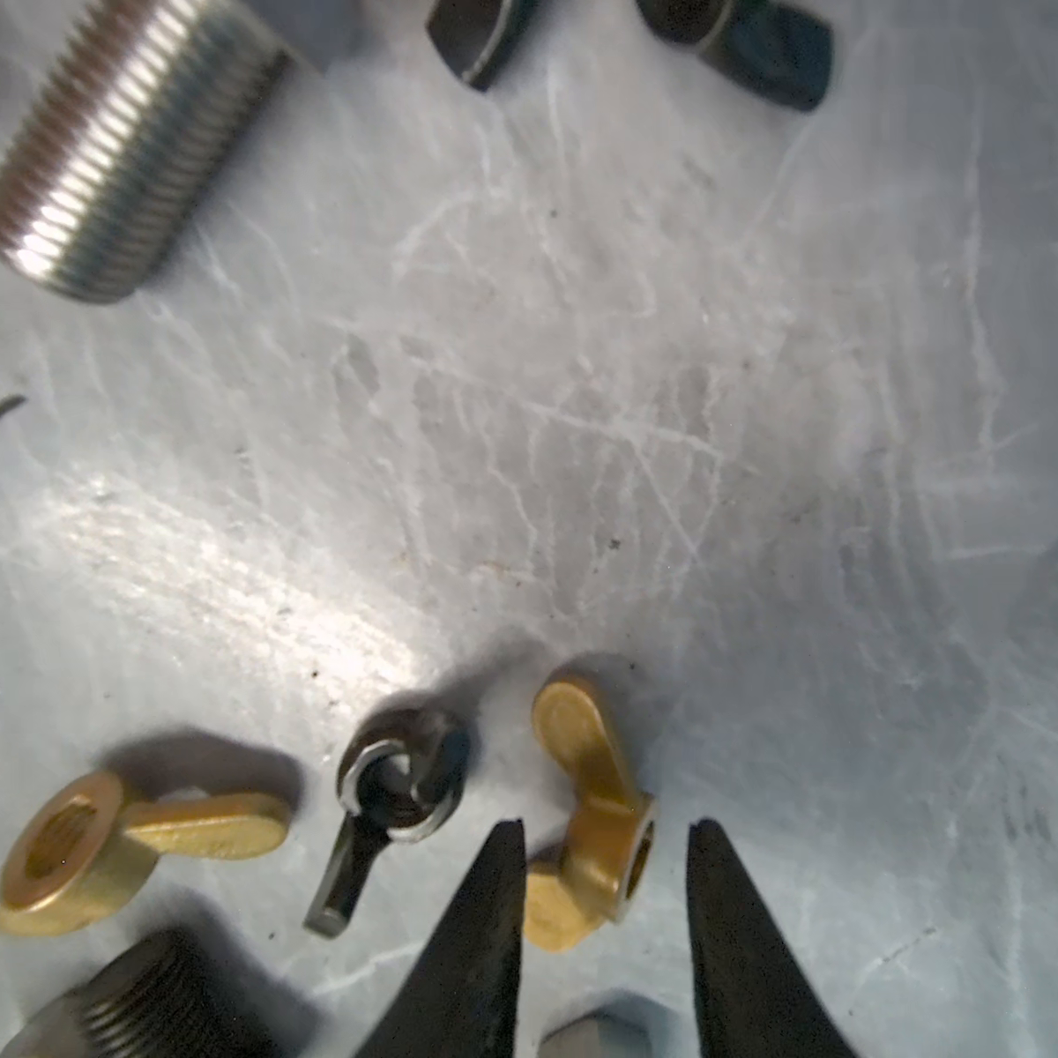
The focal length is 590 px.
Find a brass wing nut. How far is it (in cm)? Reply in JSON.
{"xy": [581, 887], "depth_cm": 9.5}
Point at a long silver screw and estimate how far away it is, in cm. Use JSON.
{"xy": [163, 75], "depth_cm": 6.5}
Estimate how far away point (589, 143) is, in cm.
8.4
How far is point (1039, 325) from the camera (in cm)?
9.5
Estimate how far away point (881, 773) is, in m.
0.113
